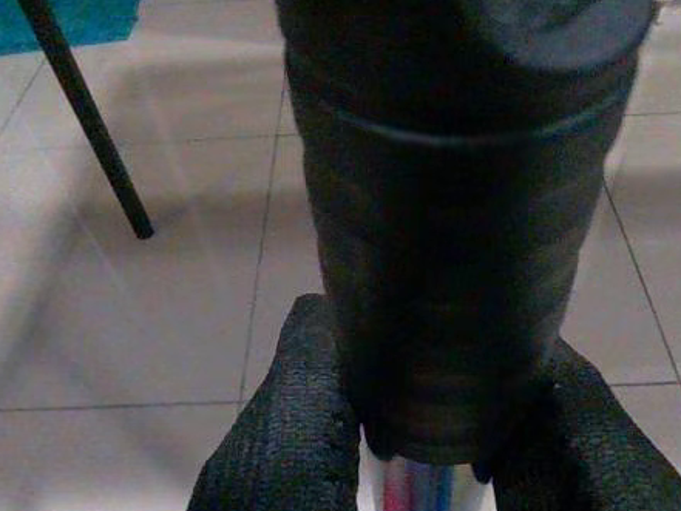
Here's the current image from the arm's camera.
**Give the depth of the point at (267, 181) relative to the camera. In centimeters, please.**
Approx. 103.5 centimetres.

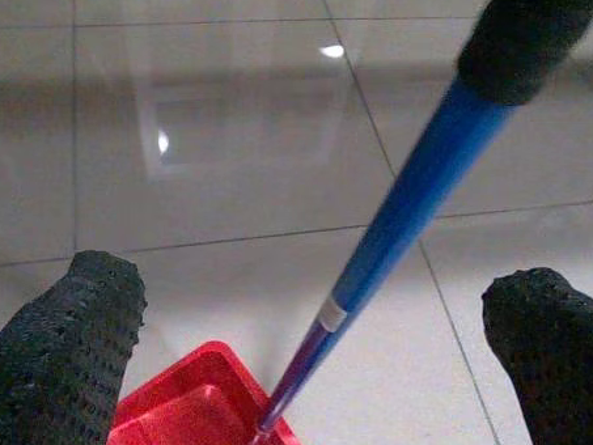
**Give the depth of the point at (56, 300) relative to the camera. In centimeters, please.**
Approx. 7.6 centimetres.

